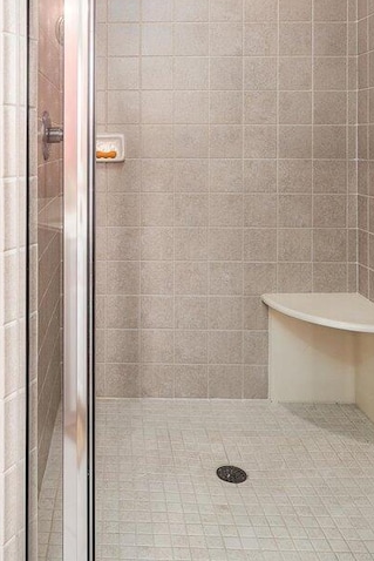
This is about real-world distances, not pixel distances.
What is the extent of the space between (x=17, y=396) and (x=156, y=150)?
1.39 metres

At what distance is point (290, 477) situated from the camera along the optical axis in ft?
6.70

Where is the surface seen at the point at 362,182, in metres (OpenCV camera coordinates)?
(0.54, -0.30, 2.03)

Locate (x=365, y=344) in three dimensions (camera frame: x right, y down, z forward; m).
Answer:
(0.53, 0.19, 1.97)

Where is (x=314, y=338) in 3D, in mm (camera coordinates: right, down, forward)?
(428, 194, 2235)

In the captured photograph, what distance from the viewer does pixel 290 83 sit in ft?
7.31

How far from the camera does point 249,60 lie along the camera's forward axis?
229 centimetres

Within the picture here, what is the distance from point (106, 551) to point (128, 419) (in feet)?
1.53

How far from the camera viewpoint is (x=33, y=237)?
129 cm

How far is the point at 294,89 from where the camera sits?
222 cm

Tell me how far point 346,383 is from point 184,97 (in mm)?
1146

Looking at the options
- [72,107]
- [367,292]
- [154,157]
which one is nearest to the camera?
[72,107]

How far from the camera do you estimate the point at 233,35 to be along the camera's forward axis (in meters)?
2.30

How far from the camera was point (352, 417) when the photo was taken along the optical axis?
2087mm

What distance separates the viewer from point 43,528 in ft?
4.35

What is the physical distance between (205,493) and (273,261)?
2.58 feet

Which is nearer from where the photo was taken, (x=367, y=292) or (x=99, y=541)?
(x=99, y=541)

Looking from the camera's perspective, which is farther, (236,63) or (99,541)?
(236,63)

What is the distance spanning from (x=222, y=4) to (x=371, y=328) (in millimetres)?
1249

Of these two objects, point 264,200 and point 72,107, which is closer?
point 72,107

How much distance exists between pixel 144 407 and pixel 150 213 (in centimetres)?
70

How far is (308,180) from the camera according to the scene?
7.18 feet

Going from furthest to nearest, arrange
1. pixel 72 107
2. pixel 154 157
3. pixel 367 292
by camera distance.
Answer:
pixel 154 157
pixel 367 292
pixel 72 107
